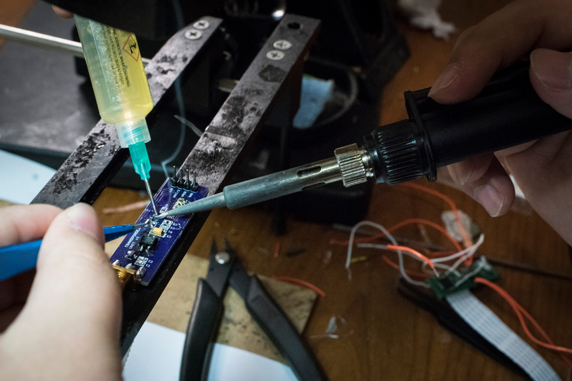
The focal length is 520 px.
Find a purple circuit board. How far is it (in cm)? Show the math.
Pixel: (156, 232)
Opposite edges: (132, 269), (187, 185)
Span in the image = sqrt((187 - 132)**2 + (269 - 185)**2) = 100 px
Physical span ~ 3.3 cm
Depth = focal length * physical span / span in the image = 520 * 3.3 / 100 = 17.2 cm
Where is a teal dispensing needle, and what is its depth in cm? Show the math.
Pixel: (142, 166)
Opposite edges: (135, 143), (156, 214)
Span in the image = sqrt((156 - 135)**2 + (214 - 143)**2) = 74 px
Physical span ~ 2.6 cm
Depth = focal length * physical span / span in the image = 520 * 2.6 / 74 = 18.3 cm
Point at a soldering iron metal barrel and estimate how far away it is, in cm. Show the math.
Pixel: (281, 183)
Opposite edges: (224, 199), (339, 167)
Span in the image = sqrt((339 - 224)**2 + (199 - 167)**2) = 119 px
Physical span ~ 4.0 cm
Depth = focal length * physical span / span in the image = 520 * 4.0 / 119 = 17.5 cm
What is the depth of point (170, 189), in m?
0.184
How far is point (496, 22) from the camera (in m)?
0.186
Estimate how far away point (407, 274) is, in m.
0.272
